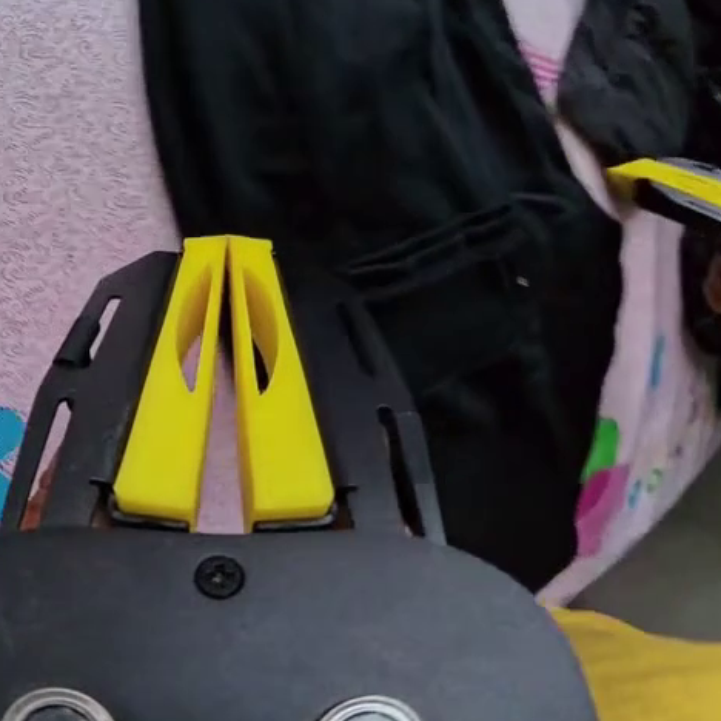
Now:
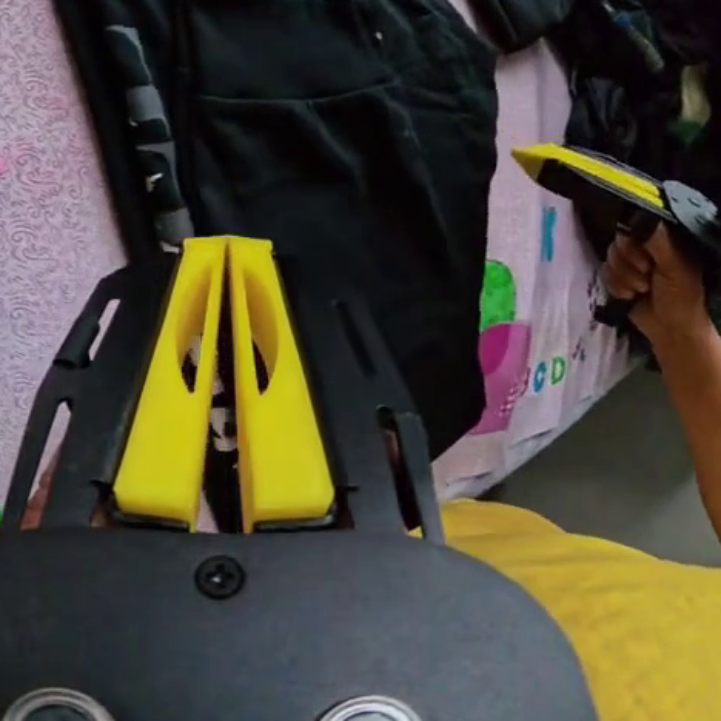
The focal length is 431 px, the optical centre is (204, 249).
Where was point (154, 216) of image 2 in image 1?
hidden
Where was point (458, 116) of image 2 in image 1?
[586, 315]
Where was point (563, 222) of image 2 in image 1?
[670, 343]
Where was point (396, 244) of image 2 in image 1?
[514, 462]
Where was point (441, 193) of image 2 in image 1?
[560, 398]
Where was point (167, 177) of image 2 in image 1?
hidden
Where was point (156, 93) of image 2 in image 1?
hidden
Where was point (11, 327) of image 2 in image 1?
hidden
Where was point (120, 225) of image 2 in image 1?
hidden
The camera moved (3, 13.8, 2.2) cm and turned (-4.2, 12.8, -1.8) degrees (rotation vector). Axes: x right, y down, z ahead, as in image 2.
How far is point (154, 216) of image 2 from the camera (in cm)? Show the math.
Same point in image 1: hidden, so can't triangulate
Depth by eye ≈ 20.6 cm
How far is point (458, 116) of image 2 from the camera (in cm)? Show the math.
Same point in image 1: (586, 315)
Lens distortion: too large to triangulate
Depth by eye ≈ 28.3 cm
